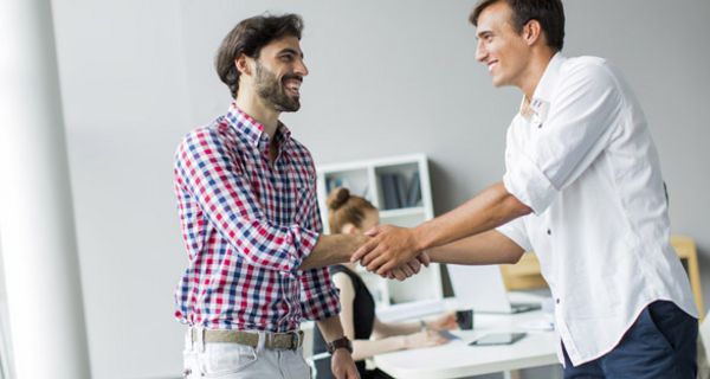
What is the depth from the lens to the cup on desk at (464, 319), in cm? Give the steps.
Edges: (464, 309), (464, 330)
Actual size across the line of sight ≈ 9.1 cm
Size in the image = 330 - 309 = 21 px
Focal length ≈ 870 px
Distance from the camera = focal length · actual size / size in the image = 870 · 9.1 / 21 = 377.0 cm
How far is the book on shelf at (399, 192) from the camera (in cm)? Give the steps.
Edges: (380, 190), (420, 190)
Actual size across the line of sight ≈ 26.6 cm
Size in the image = 420 - 380 = 40 px
Distance from the camera = focal length · actual size / size in the image = 870 · 26.6 / 40 = 578.5 cm
